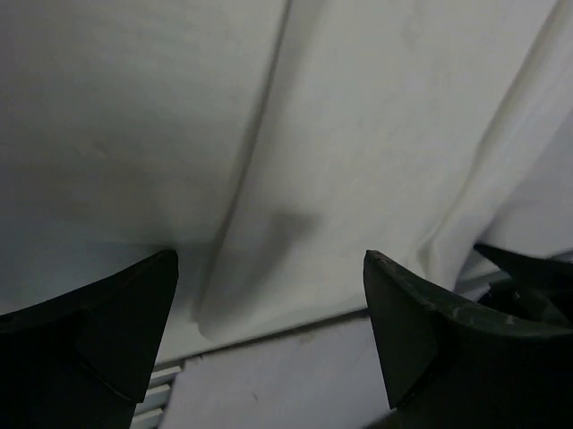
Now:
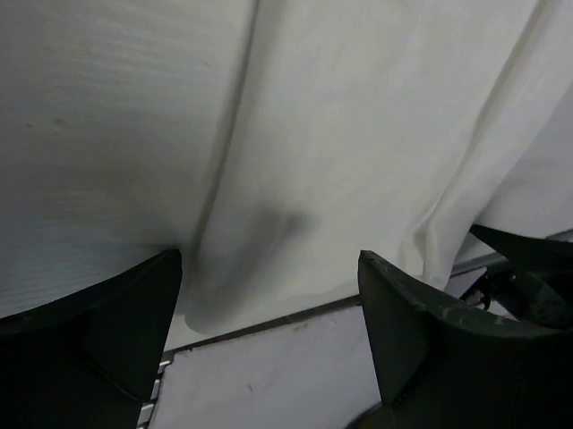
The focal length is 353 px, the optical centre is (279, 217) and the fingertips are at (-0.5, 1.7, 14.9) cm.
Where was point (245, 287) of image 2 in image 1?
[256, 296]
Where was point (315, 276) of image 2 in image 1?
[323, 288]
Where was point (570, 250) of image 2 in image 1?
[571, 271]
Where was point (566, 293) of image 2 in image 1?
[569, 313]
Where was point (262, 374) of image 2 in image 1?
[268, 384]
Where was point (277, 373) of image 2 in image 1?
[283, 383]
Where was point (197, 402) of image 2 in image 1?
[204, 409]
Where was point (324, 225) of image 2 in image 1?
[334, 239]
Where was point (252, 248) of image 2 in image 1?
[267, 254]
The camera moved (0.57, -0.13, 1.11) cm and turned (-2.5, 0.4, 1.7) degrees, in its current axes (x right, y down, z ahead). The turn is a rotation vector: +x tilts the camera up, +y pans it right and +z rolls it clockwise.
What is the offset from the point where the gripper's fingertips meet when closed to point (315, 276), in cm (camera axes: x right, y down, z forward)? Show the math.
In image 1: (323, 288)
Lens distortion: small
Corrected for the turn = (323, 288) rotated by (2.5, -0.4, -1.7) degrees = (322, 271)
Parallax in x = 322 - 315 = 7 px, too small to triangulate
Depth by eye: about 22.1 cm
Right of the camera = (x - centre x) * depth / focal length = (315 - 279) * 22.1 / 353 = 2.3 cm
Down from the camera = (y - centre y) * depth / focal length = (276 - 217) * 22.1 / 353 = 3.7 cm
Offset = (right, down, depth) - fingertips = (2.3, 3.7, 22.1) - (-0.5, 1.7, 14.9) = (2.8, 2.0, 7.2) cm
Between the fingers? no
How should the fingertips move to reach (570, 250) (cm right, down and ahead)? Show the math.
In image 1: (571, 271)
Lens distortion: small
Corrected for the turn = (571, 271) rotated by (2.5, -0.4, -1.7) degrees = (567, 247)
Parallax in x = 567 - 570 = -3 px, too small to triangulate
Depth by eye: about 25.4 cm
Right of the camera: about 21.3 cm
Down from the camera: about 2.4 cm
Offset = (right, down, depth) - fingertips = (21.3, 2.4, 25.4) - (-0.5, 1.7, 14.9) = (21.8, 0.7, 10.5) cm
Between the fingers? no
